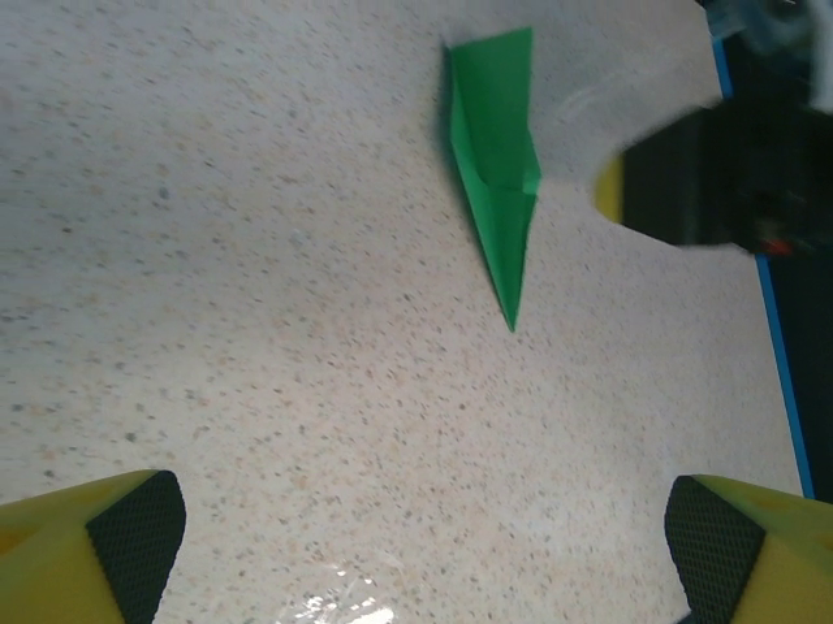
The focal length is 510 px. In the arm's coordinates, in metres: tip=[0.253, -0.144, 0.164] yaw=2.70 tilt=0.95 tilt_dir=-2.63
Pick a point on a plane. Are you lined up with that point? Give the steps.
Plane: at (497, 169)
Spot straight below the gripper: (192, 466)
Offset right in the image ≈ 0.165 m
Offset up in the image ≈ 0.186 m
Image right, in the arm's axes = (cos(yaw), sin(yaw)) = (cos(2.70), sin(2.70)) = (-0.904, 0.427)
Image up, in the arm's axes = (-sin(yaw), cos(yaw)) = (-0.427, -0.904)
Move = offset right × image right + offset up × image up = 0.165 × (-0.904, 0.427) + 0.186 × (-0.427, -0.904) = (-0.229, -0.098) m
New position = tip + move = (0.253, -0.144) + (-0.229, -0.098) = (0.024, -0.242) m
Distance to move = √((-0.229)² + (-0.098)²) = 0.249 m
Lined up (within 0.02 m)? 0.249 ≥ 0.02, so no
